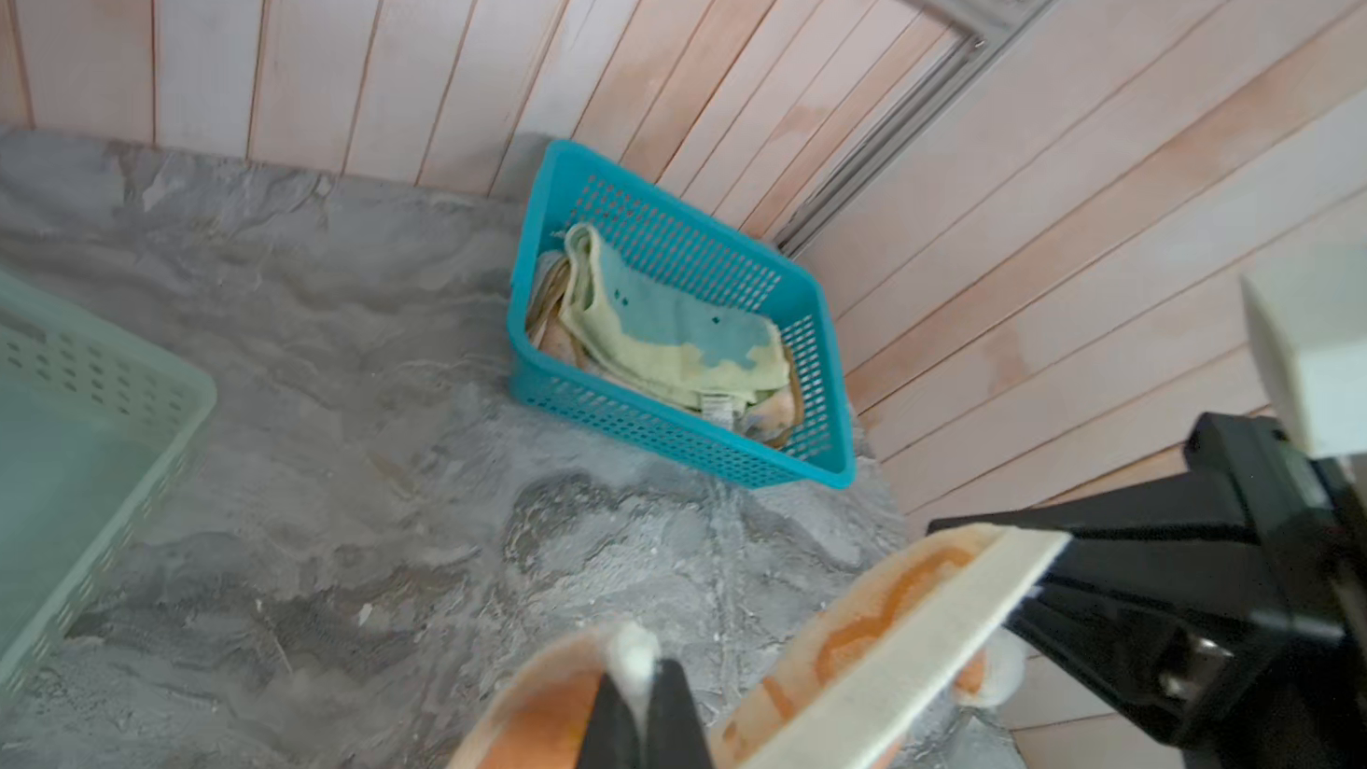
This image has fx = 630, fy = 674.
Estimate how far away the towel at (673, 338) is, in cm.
62.5
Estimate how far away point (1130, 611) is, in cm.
18.5
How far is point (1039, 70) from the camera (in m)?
0.704
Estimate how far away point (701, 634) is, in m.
0.534
